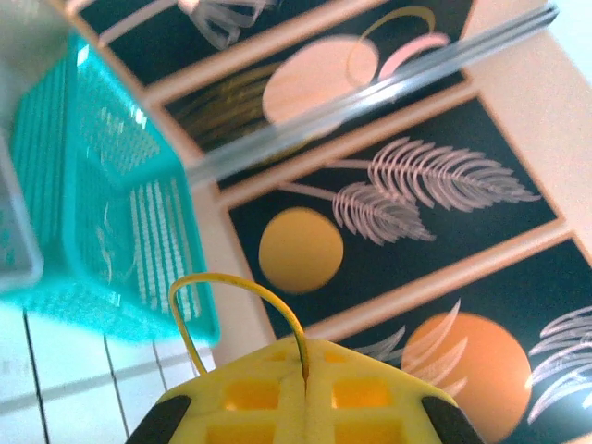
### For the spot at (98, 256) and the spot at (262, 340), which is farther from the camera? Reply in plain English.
That would be the spot at (262, 340).

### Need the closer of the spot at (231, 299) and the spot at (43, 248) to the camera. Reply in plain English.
The spot at (43, 248).

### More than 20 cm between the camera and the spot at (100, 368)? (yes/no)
Yes

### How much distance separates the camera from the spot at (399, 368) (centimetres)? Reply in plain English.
69.6 cm, roughly.

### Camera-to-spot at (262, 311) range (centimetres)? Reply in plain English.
Approximately 75.8 cm.

